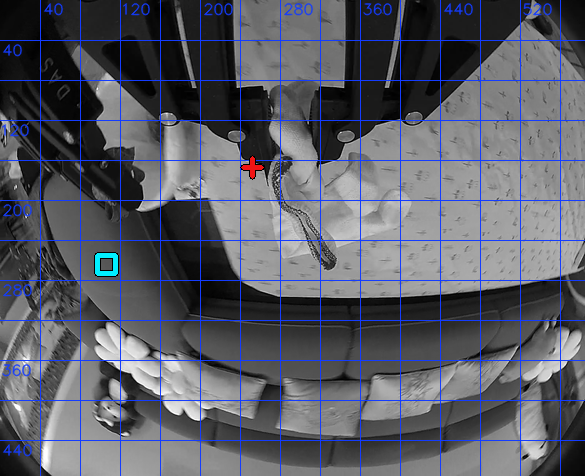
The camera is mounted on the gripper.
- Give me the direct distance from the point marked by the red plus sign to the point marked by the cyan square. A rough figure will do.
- 671 mm.
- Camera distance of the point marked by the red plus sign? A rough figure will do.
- 299 mm.
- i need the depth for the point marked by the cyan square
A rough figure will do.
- 578 mm.
